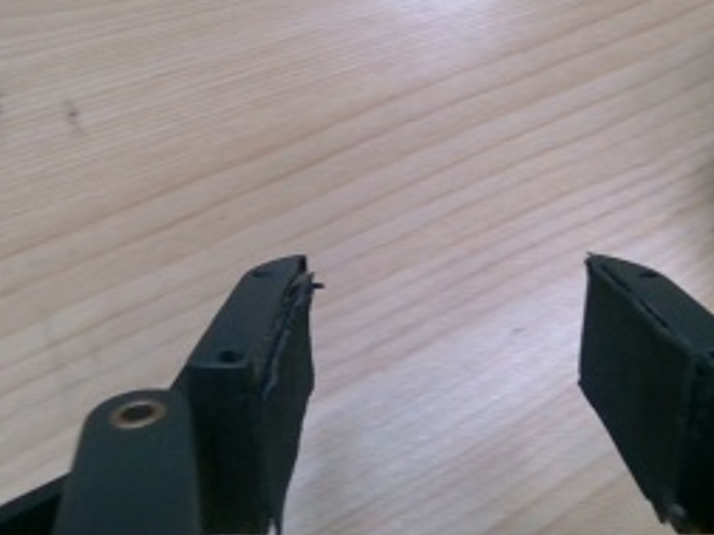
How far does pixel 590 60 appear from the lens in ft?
0.66

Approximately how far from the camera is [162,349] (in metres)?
0.15

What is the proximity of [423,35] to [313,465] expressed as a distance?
0.14 metres

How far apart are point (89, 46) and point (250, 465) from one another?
7.08 inches

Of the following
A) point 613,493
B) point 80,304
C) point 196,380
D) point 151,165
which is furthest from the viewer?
point 151,165

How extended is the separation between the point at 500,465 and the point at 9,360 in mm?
121

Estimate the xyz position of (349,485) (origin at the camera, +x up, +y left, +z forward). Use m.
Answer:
(-0.049, 0.001, 0.138)

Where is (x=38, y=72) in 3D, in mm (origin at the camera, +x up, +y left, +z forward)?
(63, 102, 201)

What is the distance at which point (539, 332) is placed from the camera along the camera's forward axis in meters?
0.15

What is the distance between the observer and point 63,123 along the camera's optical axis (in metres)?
0.19

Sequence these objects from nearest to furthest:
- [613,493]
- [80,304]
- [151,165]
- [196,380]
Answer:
[196,380] < [613,493] < [80,304] < [151,165]

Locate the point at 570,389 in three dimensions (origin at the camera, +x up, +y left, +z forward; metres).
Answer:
(-0.030, -0.052, 0.147)

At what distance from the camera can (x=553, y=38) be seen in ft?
0.67

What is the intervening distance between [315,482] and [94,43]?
16.0 cm

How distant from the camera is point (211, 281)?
0.16m

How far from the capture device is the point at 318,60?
0.20 m

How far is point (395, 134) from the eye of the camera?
18.6 centimetres

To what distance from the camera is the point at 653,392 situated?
3.07 inches

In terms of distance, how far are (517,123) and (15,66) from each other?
0.529ft

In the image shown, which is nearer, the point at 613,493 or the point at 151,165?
the point at 613,493

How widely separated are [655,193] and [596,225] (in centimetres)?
2.2

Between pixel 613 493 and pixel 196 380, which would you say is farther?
pixel 613 493
